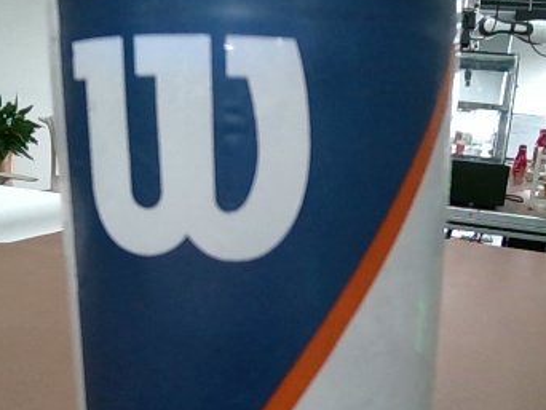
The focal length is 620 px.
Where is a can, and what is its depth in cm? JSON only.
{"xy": [256, 55], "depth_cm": 7.4}
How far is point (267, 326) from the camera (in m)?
0.083
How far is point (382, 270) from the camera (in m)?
0.086
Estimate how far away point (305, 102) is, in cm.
7.6
